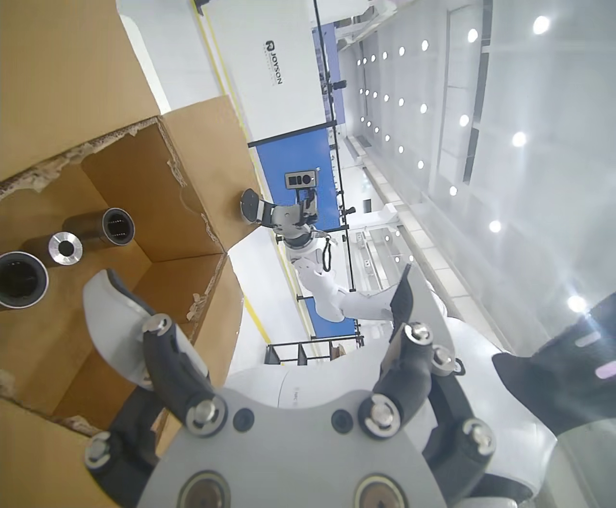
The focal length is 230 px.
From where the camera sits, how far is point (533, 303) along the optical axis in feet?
12.069

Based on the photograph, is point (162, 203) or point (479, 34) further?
point (479, 34)

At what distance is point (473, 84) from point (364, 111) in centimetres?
312.6

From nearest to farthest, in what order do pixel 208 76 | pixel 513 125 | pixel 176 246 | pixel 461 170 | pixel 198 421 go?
pixel 198 421, pixel 176 246, pixel 208 76, pixel 513 125, pixel 461 170

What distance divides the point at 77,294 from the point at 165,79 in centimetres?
187.5

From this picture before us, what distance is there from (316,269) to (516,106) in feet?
16.205

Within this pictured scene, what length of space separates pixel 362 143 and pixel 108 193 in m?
7.769

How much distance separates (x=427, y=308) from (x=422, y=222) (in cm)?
693.5

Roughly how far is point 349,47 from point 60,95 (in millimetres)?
7765

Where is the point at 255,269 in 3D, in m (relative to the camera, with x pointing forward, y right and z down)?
(2.765, -0.460, 0.132)

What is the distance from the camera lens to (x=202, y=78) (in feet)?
6.755

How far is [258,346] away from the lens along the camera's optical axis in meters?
2.461

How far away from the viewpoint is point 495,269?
4.348m

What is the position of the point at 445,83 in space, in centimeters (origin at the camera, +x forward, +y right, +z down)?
(441.6, 307.0, -354.0)

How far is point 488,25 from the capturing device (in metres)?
3.219

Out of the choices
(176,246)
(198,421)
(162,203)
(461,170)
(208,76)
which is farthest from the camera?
(461,170)

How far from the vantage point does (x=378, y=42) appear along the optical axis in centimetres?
549.0

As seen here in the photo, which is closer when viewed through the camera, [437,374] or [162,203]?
[437,374]

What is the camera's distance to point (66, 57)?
5.92 inches

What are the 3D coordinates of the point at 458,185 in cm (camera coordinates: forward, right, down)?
(483.5, 355.2, -155.9)

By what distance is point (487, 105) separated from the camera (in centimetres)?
371.6

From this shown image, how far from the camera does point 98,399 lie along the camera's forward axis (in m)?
0.247

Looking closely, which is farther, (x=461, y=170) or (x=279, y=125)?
(x=461, y=170)
